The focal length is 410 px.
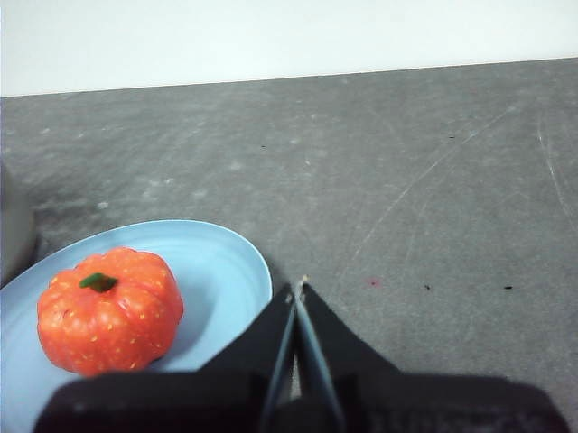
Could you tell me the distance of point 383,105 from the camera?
577 mm

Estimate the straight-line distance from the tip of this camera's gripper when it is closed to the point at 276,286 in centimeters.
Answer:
17.4

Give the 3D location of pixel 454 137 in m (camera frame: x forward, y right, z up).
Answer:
(0.471, 0.182, 0.090)

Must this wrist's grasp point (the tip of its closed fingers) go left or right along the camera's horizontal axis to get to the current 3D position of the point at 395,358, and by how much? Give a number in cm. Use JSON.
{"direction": "right", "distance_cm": 5.9}

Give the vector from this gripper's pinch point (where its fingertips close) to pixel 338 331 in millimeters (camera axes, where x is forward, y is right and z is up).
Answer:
(-39, 10, -1)

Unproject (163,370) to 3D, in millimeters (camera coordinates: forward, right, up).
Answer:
(252, -81, -96)

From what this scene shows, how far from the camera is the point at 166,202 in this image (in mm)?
422

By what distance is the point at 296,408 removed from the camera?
0.300ft

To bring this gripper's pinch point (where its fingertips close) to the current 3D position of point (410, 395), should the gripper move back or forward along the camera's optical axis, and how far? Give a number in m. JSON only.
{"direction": "back", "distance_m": 0.080}

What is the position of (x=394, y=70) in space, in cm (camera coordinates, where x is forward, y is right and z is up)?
(71.4, 17.1, 25.3)

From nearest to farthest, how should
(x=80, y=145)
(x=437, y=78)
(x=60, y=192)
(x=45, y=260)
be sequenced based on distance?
(x=45, y=260)
(x=60, y=192)
(x=80, y=145)
(x=437, y=78)

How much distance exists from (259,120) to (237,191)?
19.5 centimetres

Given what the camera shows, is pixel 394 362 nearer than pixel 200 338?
Yes

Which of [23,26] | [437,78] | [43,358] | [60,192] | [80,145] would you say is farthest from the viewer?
[23,26]

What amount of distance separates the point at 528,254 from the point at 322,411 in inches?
10.83

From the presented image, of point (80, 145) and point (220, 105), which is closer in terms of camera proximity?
point (80, 145)

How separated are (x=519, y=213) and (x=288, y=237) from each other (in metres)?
0.195

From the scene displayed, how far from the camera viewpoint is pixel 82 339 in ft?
0.713

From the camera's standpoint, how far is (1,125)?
2.247ft

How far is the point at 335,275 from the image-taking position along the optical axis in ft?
1.007

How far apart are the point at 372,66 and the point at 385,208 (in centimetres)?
43.6

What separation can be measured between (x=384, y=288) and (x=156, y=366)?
0.160 m

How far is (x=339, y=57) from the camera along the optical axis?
2.355ft

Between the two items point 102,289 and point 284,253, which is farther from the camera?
point 284,253

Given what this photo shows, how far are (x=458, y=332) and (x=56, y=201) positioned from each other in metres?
0.417

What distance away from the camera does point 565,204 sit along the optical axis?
13.62 inches

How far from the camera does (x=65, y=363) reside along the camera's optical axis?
22.7 cm
